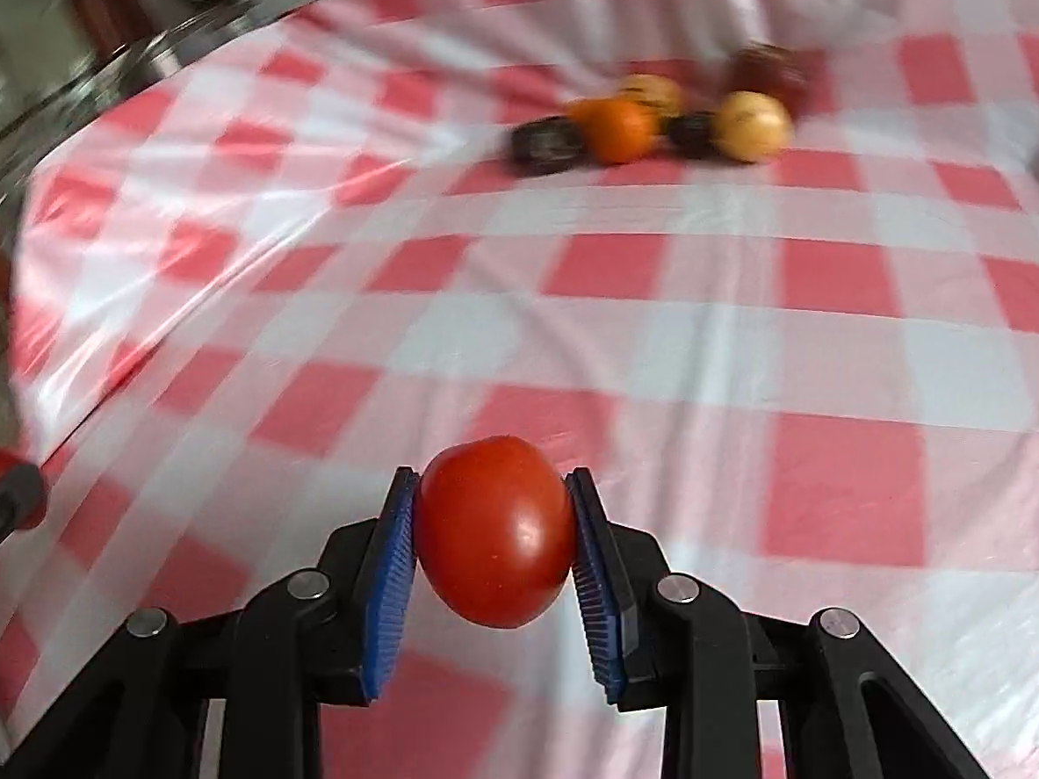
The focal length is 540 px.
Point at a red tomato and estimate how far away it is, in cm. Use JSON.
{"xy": [495, 523], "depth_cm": 9.6}
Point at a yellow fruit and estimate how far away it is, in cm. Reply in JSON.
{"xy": [749, 123], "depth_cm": 27.3}
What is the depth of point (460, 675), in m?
0.14
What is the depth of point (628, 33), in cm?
35.8
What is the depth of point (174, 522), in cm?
22.0
